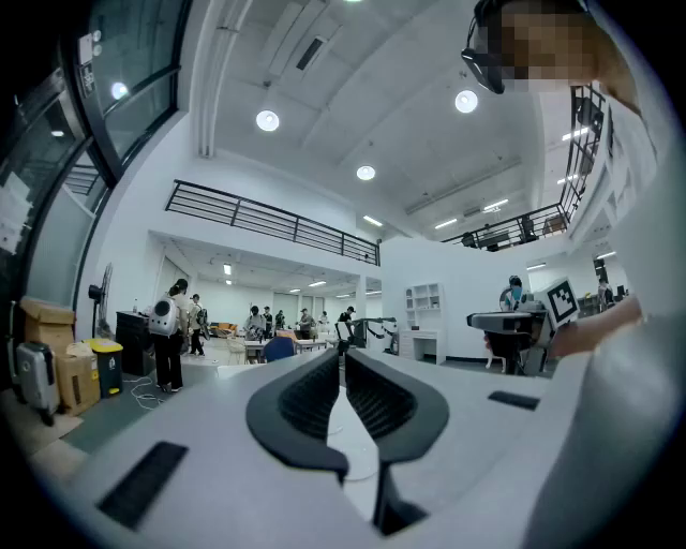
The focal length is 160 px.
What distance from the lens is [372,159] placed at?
4.706 m

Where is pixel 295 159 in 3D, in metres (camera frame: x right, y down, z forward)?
(-1.383, -3.402, 4.217)

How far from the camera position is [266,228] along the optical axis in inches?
142.76

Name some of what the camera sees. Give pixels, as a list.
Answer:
- backpack (168, 332)

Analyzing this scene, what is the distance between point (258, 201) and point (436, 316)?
5.214m

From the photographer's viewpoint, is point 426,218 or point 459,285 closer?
point 459,285

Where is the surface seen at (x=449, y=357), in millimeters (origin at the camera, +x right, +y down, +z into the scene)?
(2560, 2036, 3125)

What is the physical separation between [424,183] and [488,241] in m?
3.198

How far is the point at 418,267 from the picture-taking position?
433.0cm

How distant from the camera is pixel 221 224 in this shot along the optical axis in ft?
9.159

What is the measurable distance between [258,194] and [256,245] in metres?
1.454

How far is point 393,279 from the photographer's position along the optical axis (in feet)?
16.074

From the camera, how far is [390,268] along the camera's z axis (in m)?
5.099

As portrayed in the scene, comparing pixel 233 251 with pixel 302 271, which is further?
pixel 302 271

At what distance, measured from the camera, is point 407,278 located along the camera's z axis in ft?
14.814

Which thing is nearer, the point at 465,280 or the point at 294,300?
the point at 465,280

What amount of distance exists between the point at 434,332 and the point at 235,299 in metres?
7.411

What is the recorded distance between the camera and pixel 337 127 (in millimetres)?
3688
